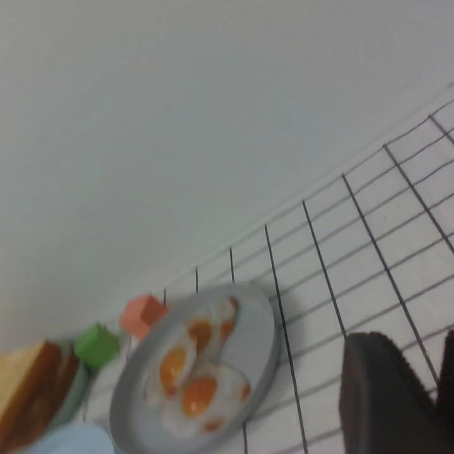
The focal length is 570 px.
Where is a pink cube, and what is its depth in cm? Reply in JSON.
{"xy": [145, 311], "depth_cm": 60.0}
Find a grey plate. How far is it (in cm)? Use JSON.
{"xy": [139, 436], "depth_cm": 50.6}
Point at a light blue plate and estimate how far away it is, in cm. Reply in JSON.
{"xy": [86, 437], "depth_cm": 55.2}
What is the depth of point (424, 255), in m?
0.422
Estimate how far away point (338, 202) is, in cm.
54.3
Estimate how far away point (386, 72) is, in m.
0.534
